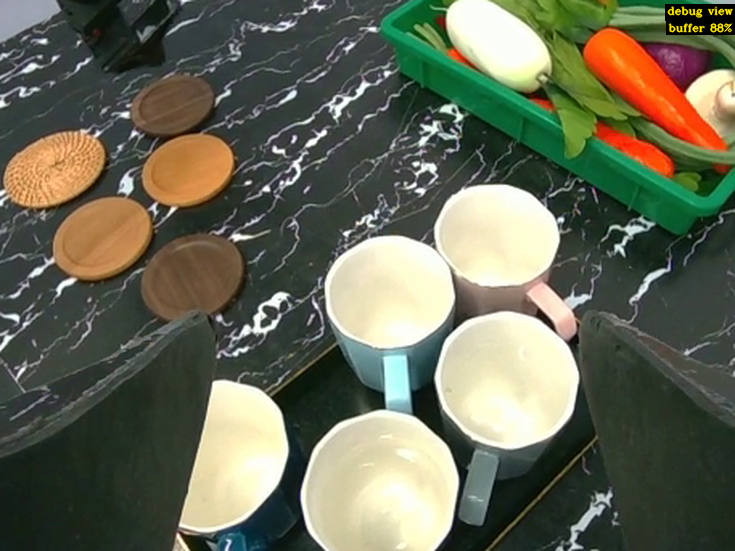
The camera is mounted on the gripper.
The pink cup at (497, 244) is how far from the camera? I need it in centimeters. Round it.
approximately 44 centimeters
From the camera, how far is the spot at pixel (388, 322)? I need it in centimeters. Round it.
approximately 43 centimeters
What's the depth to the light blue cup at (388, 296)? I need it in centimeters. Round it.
approximately 43 centimeters
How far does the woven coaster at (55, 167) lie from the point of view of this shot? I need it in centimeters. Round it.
approximately 64 centimeters
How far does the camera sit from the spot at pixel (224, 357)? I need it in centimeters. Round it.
approximately 52 centimeters
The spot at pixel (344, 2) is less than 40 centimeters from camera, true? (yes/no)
no
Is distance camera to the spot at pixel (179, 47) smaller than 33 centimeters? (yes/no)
no
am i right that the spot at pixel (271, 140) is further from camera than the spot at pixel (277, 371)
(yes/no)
yes
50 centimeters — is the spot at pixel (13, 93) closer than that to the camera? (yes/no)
no
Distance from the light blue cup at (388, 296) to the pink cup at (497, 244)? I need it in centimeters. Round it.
approximately 9 centimeters
